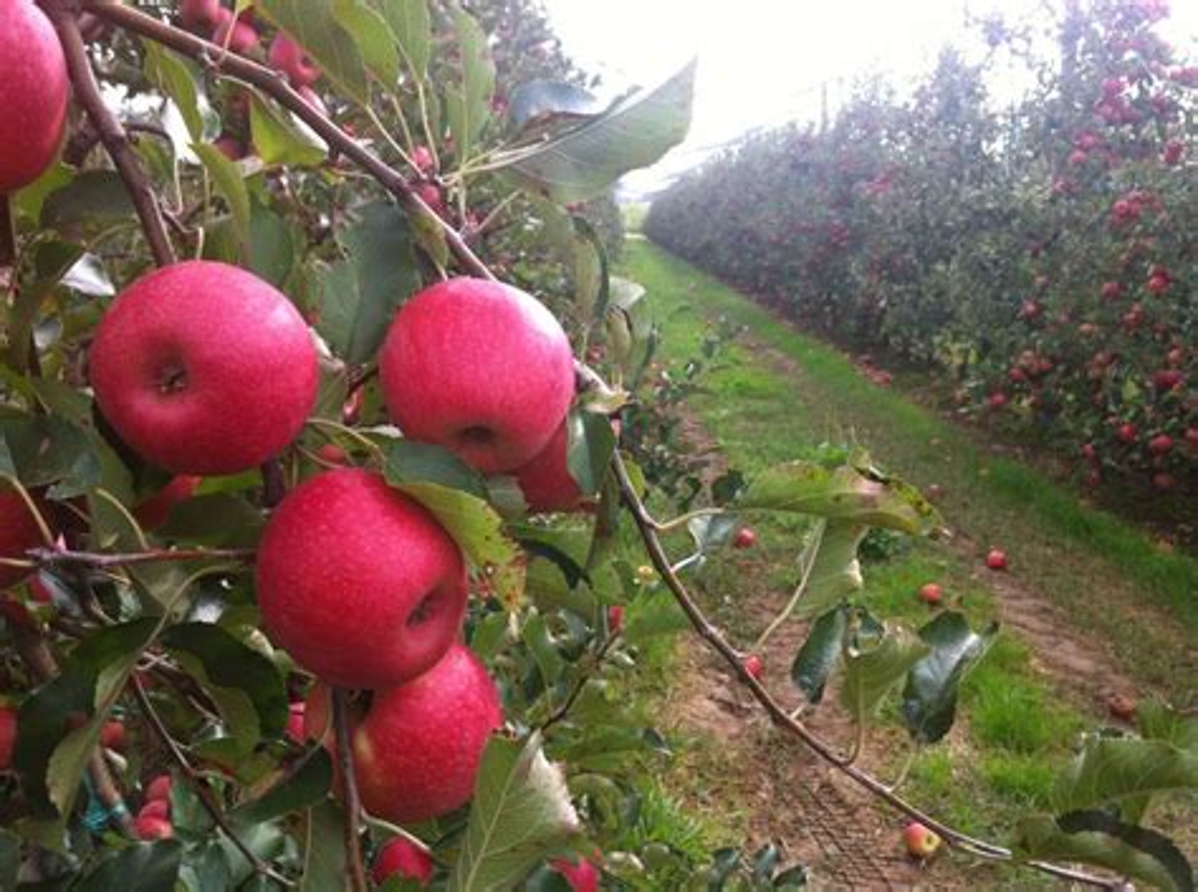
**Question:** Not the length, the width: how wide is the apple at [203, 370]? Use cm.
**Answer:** 7.3 cm.

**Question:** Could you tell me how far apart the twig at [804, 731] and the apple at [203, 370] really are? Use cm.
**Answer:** 29.1 cm.

